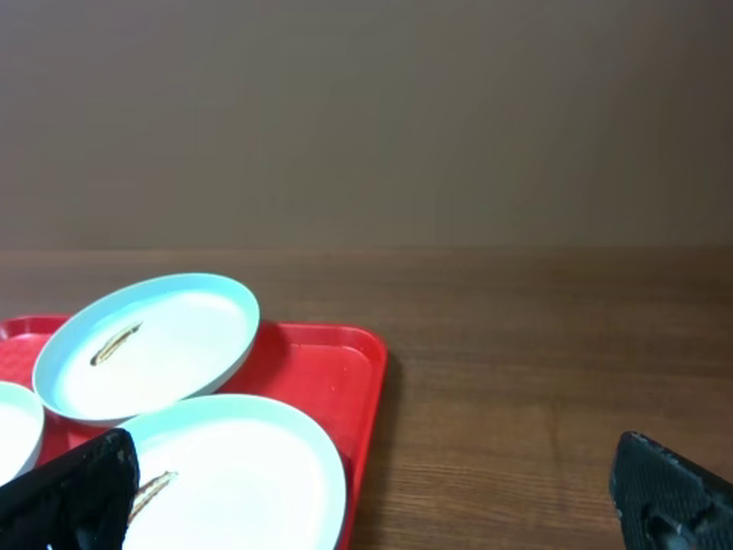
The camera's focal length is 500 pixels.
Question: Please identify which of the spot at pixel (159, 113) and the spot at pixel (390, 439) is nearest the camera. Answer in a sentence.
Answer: Comparing the spot at pixel (159, 113) with the spot at pixel (390, 439), the nearer to the camera is the spot at pixel (390, 439).

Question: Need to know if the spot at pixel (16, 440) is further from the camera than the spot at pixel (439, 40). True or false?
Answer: false

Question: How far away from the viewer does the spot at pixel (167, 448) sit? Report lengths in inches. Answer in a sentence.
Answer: Along the camera's viewing axis, the spot at pixel (167, 448) is 13.3 inches out.

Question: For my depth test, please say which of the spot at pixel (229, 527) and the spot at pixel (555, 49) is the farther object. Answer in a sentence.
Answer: In this photo, of the spot at pixel (229, 527) and the spot at pixel (555, 49), the more distant one is the spot at pixel (555, 49).

